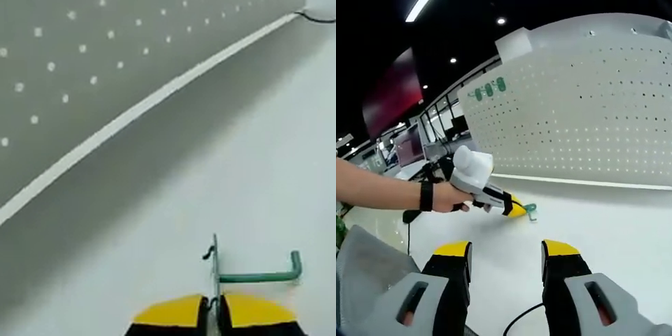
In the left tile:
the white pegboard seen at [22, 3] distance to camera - 14 cm
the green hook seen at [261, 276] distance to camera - 13 cm
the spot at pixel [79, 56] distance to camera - 18 cm
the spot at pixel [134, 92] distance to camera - 23 cm
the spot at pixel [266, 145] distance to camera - 19 cm
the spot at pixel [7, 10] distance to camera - 13 cm
